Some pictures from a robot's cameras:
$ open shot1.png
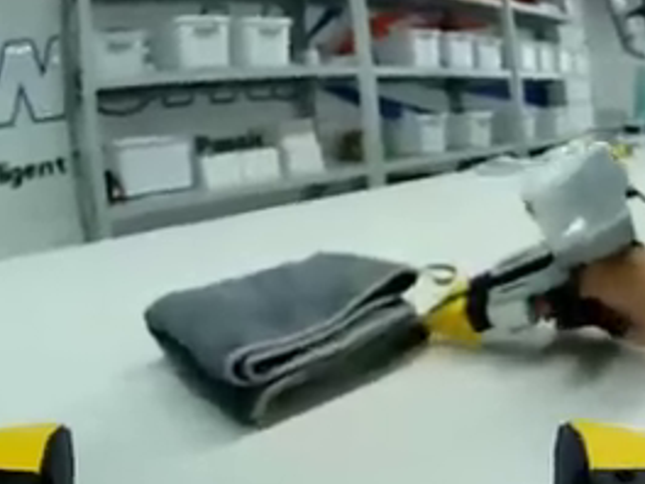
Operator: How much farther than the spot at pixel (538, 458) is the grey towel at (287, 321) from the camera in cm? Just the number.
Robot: 10
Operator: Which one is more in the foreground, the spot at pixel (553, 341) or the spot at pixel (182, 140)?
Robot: spot at pixel (553, 341)
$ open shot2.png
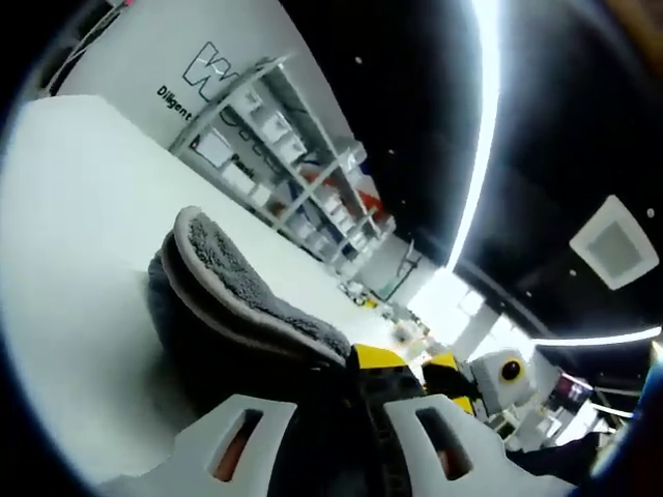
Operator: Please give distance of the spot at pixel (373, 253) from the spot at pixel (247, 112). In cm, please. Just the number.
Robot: 487
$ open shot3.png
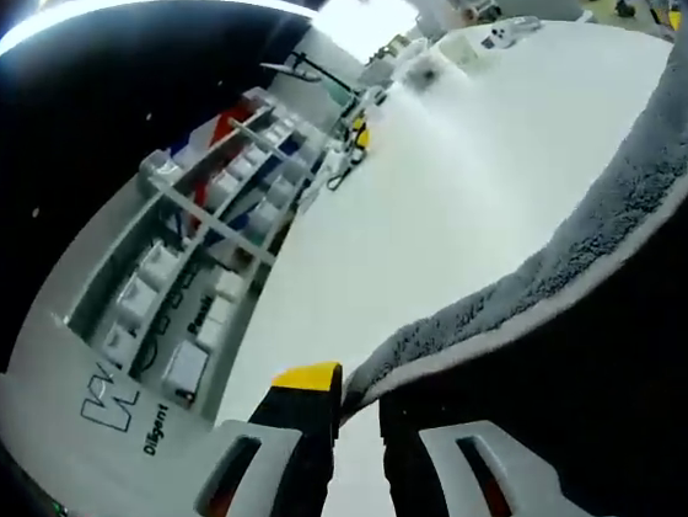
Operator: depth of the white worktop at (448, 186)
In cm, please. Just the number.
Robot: 30
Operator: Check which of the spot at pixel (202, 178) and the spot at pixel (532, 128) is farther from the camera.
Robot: spot at pixel (202, 178)
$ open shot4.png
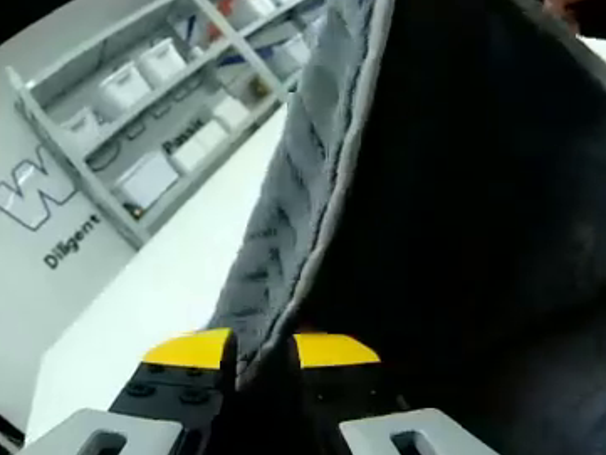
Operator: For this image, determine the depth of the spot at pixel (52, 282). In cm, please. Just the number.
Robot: 205
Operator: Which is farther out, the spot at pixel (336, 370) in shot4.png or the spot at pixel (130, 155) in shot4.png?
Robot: spot at pixel (130, 155) in shot4.png
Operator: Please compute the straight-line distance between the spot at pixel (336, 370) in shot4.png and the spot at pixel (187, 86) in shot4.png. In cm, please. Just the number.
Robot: 316
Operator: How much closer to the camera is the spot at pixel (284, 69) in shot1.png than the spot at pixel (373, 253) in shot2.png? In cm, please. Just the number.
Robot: 351
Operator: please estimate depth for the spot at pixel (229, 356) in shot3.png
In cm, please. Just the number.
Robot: 216
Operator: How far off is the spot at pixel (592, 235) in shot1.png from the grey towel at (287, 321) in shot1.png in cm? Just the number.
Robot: 21
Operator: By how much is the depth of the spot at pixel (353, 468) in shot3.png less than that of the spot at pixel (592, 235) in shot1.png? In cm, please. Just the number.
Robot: 13
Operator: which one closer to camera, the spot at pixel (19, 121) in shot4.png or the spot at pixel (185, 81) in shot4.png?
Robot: spot at pixel (19, 121) in shot4.png
